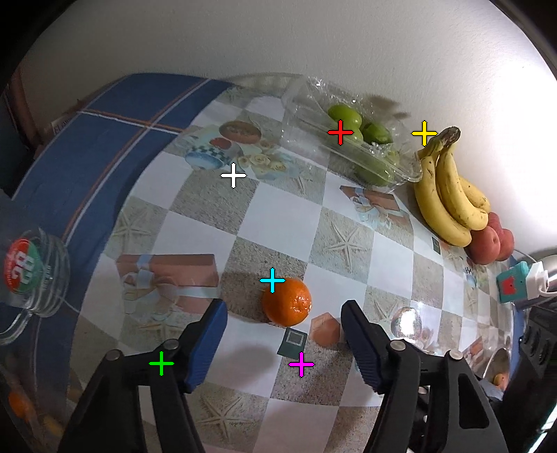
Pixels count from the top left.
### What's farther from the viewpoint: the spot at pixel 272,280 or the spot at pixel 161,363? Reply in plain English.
The spot at pixel 272,280.

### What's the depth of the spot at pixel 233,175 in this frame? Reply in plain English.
19.7cm, roughly.

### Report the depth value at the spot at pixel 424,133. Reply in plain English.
Its depth is about 26.6cm.

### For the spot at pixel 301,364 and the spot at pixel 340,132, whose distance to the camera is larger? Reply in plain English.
The spot at pixel 340,132 sits farther back.

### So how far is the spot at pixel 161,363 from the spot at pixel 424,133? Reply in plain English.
It comes to 42.1cm.

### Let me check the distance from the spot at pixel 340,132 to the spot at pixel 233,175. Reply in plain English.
Roughly 12.2cm in a straight line.

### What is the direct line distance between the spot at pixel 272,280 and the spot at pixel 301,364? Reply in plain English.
Straight line: 7.5cm.

